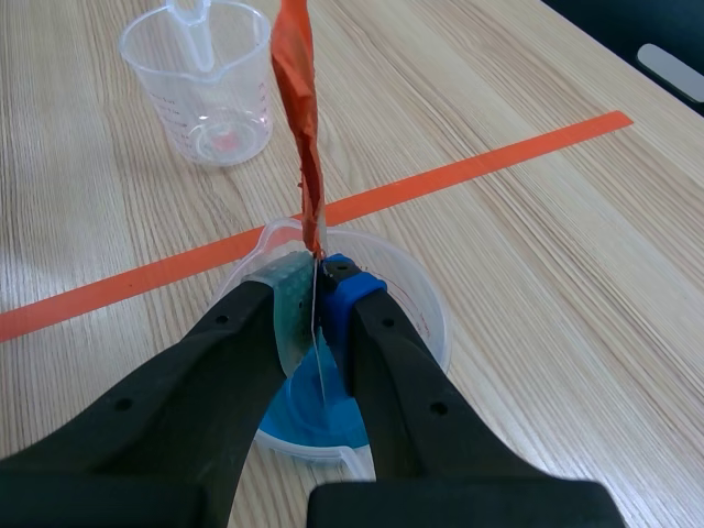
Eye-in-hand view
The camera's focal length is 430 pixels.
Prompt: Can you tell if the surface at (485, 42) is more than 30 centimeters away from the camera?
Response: Yes.

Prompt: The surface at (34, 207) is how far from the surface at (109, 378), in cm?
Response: About 15.2 centimeters.

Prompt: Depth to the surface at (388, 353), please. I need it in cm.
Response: About 7.9 centimeters.

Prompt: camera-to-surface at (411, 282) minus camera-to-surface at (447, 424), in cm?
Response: About 21.0 centimeters.

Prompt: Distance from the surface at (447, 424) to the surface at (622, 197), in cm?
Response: About 32.2 centimeters.

